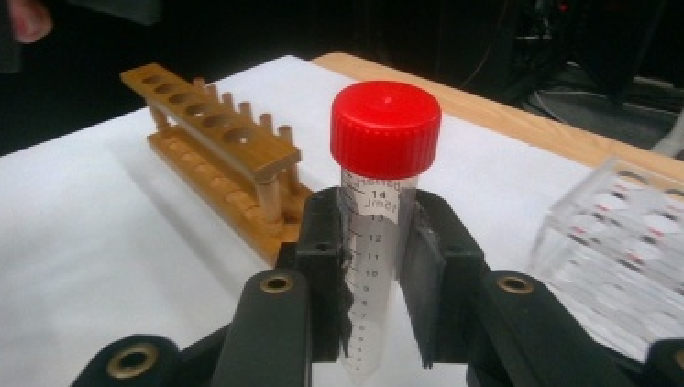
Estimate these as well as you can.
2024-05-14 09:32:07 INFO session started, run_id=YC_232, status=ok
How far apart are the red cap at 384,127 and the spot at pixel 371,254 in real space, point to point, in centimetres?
approx. 3.3 centimeters
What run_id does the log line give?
YC_232
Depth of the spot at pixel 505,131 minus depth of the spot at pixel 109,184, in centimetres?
approx. 7.1 centimeters
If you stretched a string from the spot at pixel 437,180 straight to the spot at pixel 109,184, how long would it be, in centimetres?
approx. 31.1 centimeters
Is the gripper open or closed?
The gripper is closed around a clear plastic tube.
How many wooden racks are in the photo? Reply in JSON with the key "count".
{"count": 1}
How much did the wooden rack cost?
The photo can't show what the wooden rack cost.
